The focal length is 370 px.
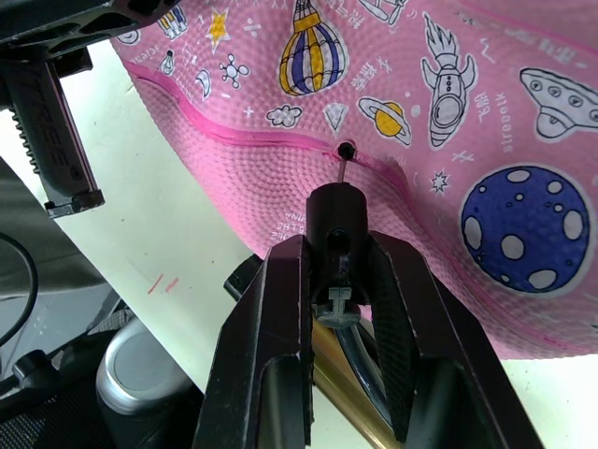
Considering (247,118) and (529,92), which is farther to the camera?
(247,118)

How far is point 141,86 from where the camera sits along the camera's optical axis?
107 mm

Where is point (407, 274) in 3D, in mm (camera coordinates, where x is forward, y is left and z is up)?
(74, -22, -11)

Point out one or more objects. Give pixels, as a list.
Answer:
- needle [341, 170]

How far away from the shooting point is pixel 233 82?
9.8 cm

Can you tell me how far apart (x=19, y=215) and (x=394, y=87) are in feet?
1.966

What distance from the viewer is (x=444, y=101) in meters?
0.092

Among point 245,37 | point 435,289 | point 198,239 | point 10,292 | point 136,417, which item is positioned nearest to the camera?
point 435,289

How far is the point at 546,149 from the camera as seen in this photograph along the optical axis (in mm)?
74

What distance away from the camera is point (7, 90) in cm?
8.6

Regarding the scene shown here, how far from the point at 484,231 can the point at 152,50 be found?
98 millimetres

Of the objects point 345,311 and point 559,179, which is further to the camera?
point 345,311

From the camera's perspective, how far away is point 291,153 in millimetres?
112

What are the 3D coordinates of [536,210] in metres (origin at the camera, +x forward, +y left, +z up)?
(0.076, -0.050, 0.002)

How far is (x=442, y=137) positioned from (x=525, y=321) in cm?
4.9

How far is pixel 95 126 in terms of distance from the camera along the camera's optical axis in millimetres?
254

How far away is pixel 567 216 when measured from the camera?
7.2 cm

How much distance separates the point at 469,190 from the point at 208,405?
74mm
